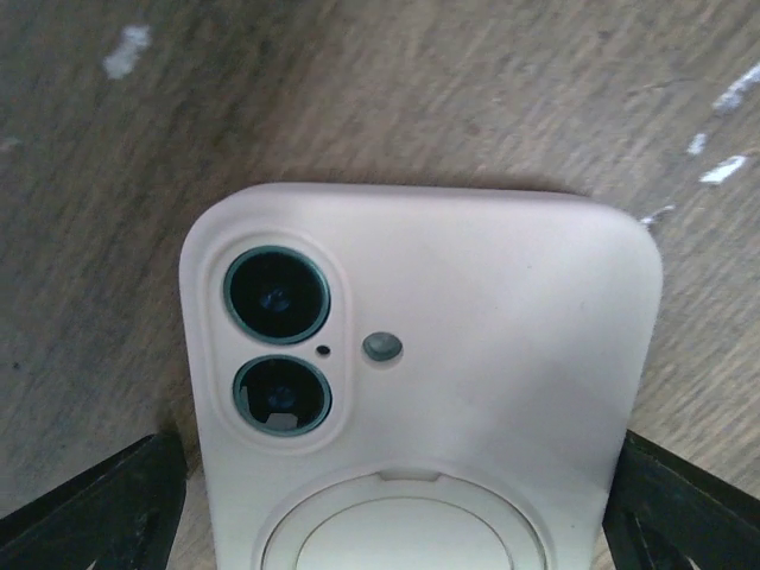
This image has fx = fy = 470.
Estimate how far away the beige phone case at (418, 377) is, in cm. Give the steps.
Actual span ~ 7.6 cm
Opposite edges: (191, 377), (640, 377)
Apparent span = 640 - 191 = 449 px
Distance from the camera = focal length * actual span / apparent span = 470 * 7.6 / 449 = 8.0 cm
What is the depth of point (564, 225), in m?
0.069
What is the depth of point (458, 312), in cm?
7.4
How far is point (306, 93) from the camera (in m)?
0.071
